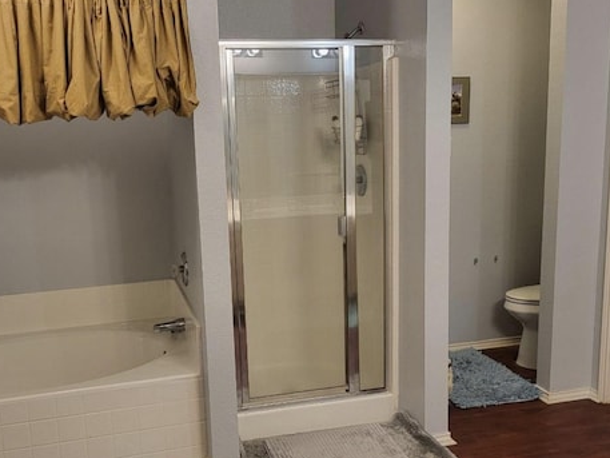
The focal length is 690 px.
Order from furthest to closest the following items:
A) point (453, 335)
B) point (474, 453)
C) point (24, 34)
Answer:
point (453, 335), point (474, 453), point (24, 34)

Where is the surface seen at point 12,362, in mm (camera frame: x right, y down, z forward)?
(-1470, 671, 3375)

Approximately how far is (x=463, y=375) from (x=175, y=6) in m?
2.53

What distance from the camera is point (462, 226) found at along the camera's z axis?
4.32m

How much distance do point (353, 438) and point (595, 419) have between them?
3.99 ft

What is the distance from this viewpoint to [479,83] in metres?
4.23

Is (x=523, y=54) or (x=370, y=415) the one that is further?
(x=523, y=54)

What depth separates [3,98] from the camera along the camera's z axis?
7.88 feet

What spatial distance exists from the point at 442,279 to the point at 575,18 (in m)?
1.43

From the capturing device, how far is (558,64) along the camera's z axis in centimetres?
340

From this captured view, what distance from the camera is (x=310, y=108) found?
130 inches

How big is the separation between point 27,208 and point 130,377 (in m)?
1.24

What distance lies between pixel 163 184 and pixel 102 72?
1.30 meters

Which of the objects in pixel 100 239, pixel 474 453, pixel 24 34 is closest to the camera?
pixel 24 34

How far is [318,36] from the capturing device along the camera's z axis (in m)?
3.91

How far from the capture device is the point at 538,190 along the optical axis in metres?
4.46

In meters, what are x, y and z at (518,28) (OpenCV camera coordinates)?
(1.29, -1.21, 4.26)

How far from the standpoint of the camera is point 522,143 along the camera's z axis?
437 centimetres

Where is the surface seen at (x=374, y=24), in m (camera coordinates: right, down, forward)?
(0.34, -1.00, 3.42)

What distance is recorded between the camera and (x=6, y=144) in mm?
3484

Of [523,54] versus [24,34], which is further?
[523,54]

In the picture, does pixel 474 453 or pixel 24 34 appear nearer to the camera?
pixel 24 34

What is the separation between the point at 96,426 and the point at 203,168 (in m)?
1.14
